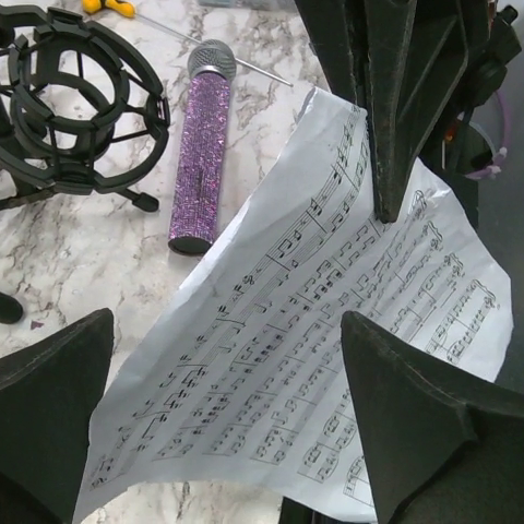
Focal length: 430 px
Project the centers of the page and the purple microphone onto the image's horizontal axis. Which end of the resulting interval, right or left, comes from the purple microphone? Left.
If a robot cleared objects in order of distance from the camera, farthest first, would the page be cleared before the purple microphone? No.
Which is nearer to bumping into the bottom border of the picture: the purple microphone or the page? The page.
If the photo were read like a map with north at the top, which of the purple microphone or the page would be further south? The page.
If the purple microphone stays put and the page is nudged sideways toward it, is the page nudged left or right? Left.
